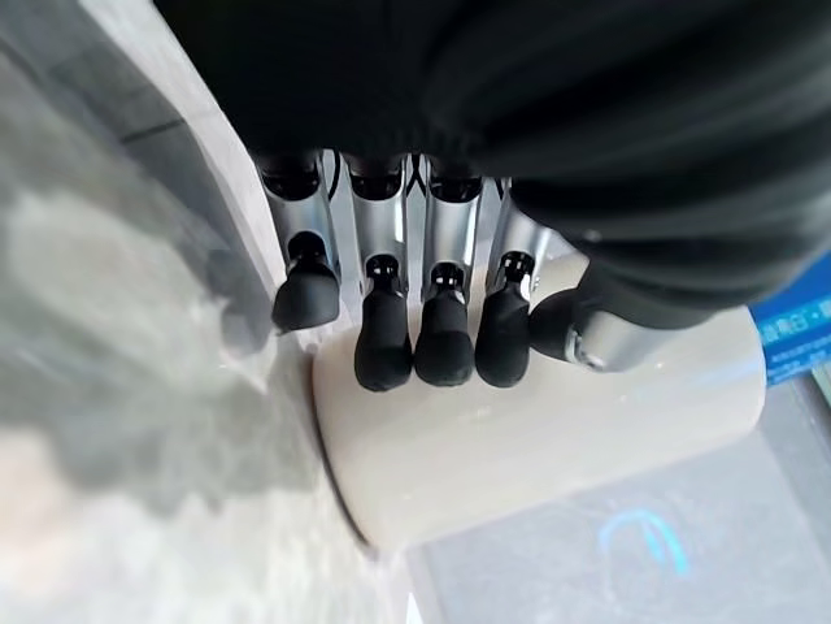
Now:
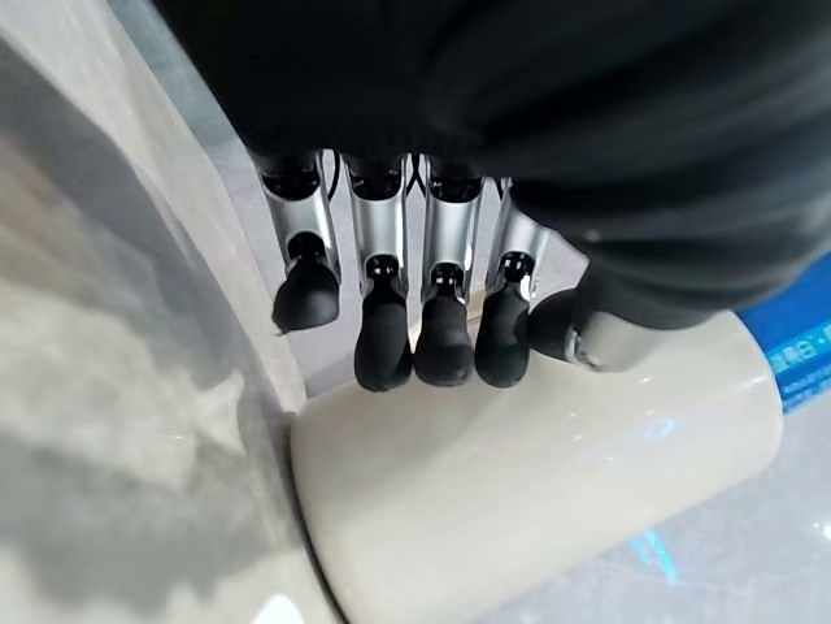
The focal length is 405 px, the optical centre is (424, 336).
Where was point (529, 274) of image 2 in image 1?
on the gripper
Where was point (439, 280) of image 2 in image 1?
on the gripper
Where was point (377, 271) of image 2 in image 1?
on the gripper
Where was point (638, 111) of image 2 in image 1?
on the gripper
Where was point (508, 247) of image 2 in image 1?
on the gripper
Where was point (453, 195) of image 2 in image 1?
on the gripper
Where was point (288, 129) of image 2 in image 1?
on the gripper
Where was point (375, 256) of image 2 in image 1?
on the gripper
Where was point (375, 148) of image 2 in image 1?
on the gripper
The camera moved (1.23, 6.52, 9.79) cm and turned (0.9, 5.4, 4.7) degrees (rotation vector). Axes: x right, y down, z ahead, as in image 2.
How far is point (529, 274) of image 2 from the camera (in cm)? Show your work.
Match in image 1: it moves with the camera, so can't triangulate
Estimated depth ≈ 13.1 cm
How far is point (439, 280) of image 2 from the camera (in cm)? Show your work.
Match in image 1: it moves with the camera, so can't triangulate
Estimated depth ≈ 14.0 cm
